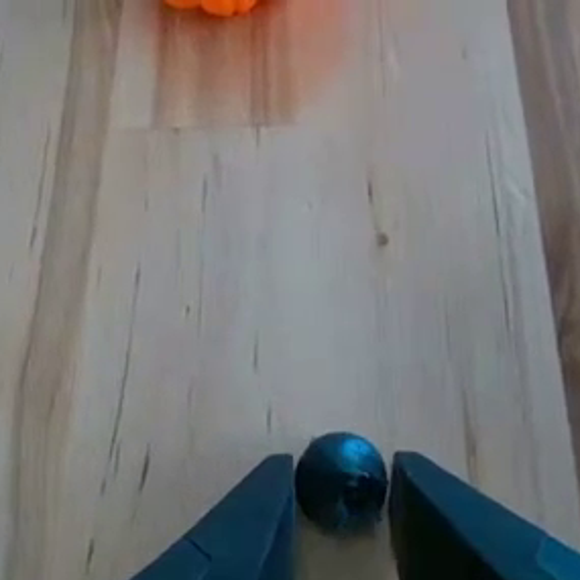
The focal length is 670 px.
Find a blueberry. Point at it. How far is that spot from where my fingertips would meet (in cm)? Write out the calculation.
Where the fingertips would meet: pixel (358, 482), depth ≈ 10.9 cm
Blueberry: pixel (342, 481), depth ≈ 10.5 cm
Forward = object depth − fingertip depth = 10.5 − 10.9 = -0.4 cm
Right of the fingertips ≈ -0.3 cm
Down from the fingertips ≈ -0.1 cm
Distance = √(forward² + right² + down²) = √((-0.4)² + (-0.3)² + (-0.1)²) = 0.5 cm
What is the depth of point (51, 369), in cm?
12.2
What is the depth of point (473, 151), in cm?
13.3
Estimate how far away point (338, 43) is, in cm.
14.4
